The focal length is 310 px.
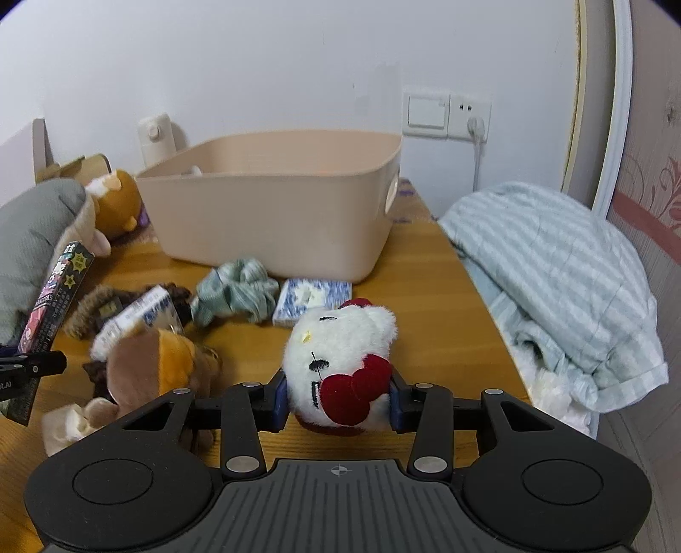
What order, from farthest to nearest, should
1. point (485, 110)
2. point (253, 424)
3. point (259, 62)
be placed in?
point (485, 110) > point (259, 62) > point (253, 424)

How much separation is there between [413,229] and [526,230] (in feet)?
0.528

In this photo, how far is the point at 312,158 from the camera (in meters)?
0.426

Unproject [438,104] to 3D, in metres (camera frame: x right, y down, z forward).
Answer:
(0.181, -0.356, 0.484)

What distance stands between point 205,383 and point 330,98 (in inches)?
20.09

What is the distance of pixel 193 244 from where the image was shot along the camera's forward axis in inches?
13.03

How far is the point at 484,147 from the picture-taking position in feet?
1.765

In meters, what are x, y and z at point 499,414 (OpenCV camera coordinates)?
(0.043, 0.031, 0.074)

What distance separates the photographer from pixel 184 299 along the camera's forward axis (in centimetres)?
27.4

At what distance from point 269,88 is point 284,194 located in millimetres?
369

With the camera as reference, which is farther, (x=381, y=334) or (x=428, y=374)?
(x=428, y=374)

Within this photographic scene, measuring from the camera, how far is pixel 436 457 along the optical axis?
0.060 metres

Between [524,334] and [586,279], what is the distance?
101mm

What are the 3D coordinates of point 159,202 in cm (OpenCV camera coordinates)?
(-19.8, -10.6, 30.0)

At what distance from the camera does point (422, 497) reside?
4.7 centimetres

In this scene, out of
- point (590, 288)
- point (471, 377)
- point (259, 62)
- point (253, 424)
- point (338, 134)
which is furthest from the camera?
point (259, 62)

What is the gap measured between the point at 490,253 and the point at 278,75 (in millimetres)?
457

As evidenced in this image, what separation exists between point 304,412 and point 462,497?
0.073 meters

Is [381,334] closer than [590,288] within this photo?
Yes

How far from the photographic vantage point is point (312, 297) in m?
0.281

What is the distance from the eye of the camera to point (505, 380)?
0.222m

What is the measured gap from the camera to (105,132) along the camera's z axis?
46.6 cm

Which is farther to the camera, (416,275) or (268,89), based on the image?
(268,89)
